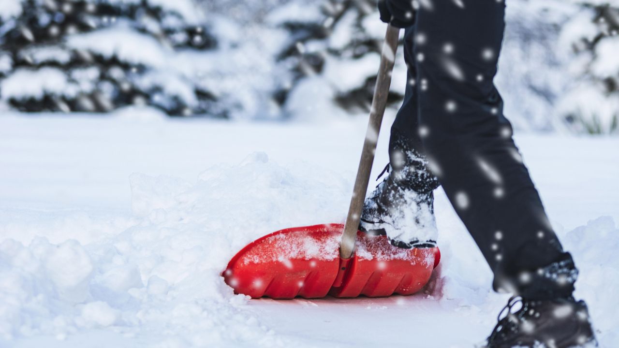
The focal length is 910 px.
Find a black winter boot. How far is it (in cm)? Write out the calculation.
Position in the image: (402, 209)
Endpoints: (390, 165), (410, 248)
Apparent span = sqrt((410 - 390)**2 + (248 - 165)**2) = 85 px
Actual span ~ 20.2 cm
Depth = focal length * actual span / apparent span = 910 * 20.2 / 85 = 216.3 cm
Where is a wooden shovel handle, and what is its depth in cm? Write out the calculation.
Position in the image: (369, 141)
Endpoints: (344, 258), (395, 28)
Apparent span = sqrt((395 - 344)**2 + (258 - 28)**2) = 236 px
Actual span ~ 53.3 cm
Depth = focal length * actual span / apparent span = 910 * 53.3 / 236 = 205.5 cm
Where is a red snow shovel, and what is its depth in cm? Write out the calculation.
Position in the image: (331, 246)
Endpoints: (294, 297), (398, 29)
Apparent span = sqrt((398 - 294)**2 + (297 - 29)**2) = 287 px
Actual span ~ 68.4 cm
Depth = focal length * actual span / apparent span = 910 * 68.4 / 287 = 216.9 cm
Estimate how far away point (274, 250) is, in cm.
213.7
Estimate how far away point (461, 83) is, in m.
1.71
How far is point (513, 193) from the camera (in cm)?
170.2
